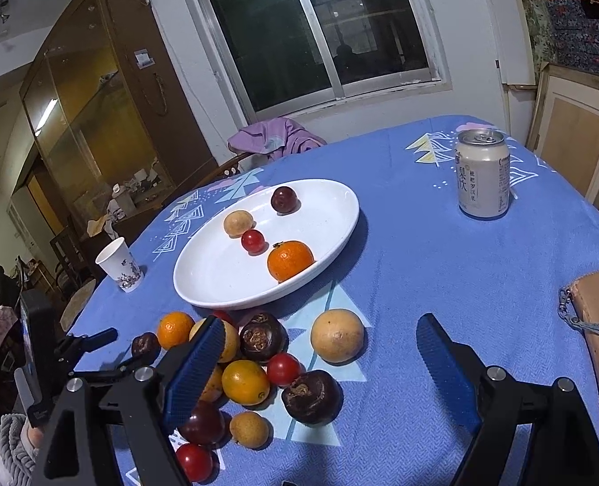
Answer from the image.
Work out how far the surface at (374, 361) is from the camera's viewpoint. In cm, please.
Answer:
18.9
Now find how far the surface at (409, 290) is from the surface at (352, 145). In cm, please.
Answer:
42.0
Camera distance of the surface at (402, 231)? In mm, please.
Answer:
296
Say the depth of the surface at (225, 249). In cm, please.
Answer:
40.1
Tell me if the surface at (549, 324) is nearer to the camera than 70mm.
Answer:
No.
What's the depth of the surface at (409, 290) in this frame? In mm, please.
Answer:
230
